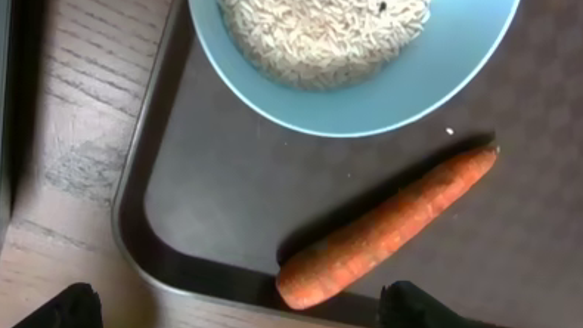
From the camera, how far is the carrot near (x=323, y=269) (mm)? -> around 243 millimeters
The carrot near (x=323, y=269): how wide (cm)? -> around 2.2 centimeters
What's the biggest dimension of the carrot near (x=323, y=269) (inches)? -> around 5.0 inches
